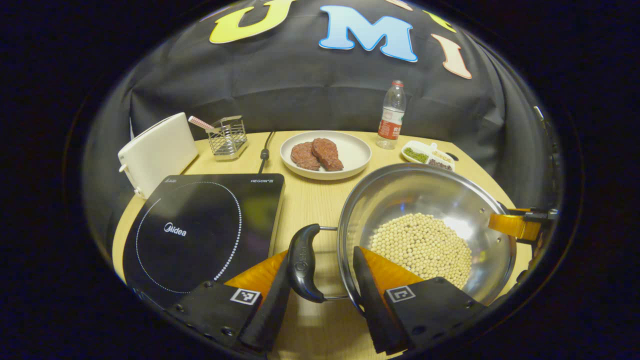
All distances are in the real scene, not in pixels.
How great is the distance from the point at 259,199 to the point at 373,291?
174mm

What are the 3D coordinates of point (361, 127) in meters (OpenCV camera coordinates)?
(0.147, -0.229, 0.537)

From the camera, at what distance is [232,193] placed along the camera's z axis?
19.9 centimetres

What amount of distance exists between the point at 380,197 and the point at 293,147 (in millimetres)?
268

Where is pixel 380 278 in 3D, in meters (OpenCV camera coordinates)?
(0.041, 0.074, 0.085)

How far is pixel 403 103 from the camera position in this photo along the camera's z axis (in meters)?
0.346

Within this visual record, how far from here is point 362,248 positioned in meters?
0.140

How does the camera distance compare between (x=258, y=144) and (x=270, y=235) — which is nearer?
(x=270, y=235)

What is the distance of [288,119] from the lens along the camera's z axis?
50.2 centimetres

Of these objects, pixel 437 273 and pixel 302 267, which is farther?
pixel 437 273

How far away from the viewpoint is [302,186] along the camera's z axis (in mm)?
301

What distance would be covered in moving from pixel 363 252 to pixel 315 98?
509 millimetres

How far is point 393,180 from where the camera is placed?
0.716 ft

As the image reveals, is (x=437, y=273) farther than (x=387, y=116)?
No

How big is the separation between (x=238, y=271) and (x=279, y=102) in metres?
0.526

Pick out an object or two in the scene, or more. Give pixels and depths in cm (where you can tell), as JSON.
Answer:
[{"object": "white toaster", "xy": [156, 152]}, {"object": "steel pot", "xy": [425, 220], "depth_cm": 21.7}, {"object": "induction cooktop", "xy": [200, 225], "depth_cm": 15.1}, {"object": "wire utensil holder", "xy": [227, 137]}]

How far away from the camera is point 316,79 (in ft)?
1.341

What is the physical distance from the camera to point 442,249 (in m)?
0.169
